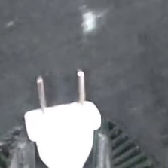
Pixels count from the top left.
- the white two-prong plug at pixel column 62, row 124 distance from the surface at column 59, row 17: 3.4 centimeters
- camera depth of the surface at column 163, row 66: 11.9 centimeters
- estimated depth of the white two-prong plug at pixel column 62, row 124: 11.0 centimeters
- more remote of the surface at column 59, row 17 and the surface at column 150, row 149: The surface at column 150, row 149
